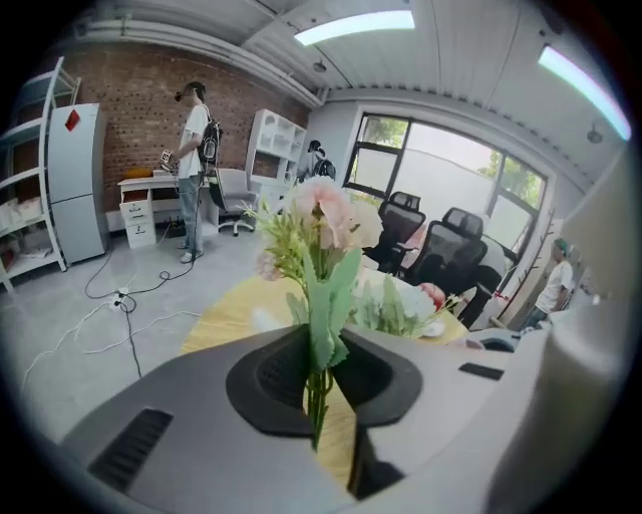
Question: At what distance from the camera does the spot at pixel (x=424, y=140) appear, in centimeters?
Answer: 190.5

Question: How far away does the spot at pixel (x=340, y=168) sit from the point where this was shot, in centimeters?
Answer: 258.4

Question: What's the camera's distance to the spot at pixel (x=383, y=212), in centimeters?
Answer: 151.6

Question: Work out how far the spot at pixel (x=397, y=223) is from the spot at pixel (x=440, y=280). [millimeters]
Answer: 672

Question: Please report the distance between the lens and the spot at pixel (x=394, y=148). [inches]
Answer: 86.0

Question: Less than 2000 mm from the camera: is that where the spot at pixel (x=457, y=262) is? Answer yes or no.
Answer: Yes.

